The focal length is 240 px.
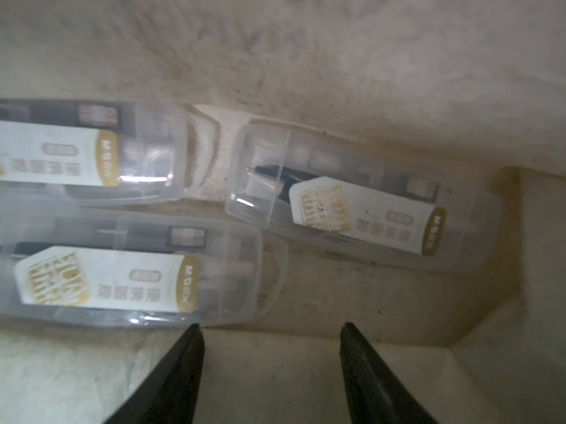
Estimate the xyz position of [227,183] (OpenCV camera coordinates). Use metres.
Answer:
(-0.028, -0.014, 0.117)

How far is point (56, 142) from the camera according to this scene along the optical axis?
0.09 m

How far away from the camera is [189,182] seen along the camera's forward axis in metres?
0.11

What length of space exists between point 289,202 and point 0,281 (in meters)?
0.13

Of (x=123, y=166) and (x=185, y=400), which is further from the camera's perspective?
(x=123, y=166)

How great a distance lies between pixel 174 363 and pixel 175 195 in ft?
0.21

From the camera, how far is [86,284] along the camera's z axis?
10.0 centimetres

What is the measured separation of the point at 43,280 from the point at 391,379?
0.14 m

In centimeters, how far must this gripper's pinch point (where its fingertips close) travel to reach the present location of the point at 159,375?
4.3

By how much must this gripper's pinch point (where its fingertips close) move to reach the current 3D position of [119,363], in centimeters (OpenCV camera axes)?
(-6.5, 1.0, 0.1)

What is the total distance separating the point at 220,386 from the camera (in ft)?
0.31

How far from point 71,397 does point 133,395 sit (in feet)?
0.18

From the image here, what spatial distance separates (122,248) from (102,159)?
0.04 meters

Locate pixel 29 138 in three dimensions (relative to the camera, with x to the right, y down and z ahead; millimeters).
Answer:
(-103, -28, 92)

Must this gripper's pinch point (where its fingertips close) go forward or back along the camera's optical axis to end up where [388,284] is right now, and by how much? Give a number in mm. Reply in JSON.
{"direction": "forward", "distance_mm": 33}

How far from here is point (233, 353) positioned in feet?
0.34

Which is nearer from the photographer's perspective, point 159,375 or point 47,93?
point 159,375

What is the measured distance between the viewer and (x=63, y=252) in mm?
99

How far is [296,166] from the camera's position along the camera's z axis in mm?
116

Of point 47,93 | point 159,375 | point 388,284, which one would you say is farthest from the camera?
point 388,284

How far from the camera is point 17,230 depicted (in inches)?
3.86

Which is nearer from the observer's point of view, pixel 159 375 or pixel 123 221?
pixel 159 375

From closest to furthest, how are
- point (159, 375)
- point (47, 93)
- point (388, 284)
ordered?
point (159, 375)
point (47, 93)
point (388, 284)

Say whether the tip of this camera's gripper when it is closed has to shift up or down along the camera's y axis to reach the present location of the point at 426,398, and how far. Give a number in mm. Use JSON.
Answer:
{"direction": "down", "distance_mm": 28}

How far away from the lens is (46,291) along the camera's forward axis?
98mm

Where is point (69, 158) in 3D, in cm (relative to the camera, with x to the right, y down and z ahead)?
(-8.9, -2.1, 9.5)

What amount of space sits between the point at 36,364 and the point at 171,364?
69mm
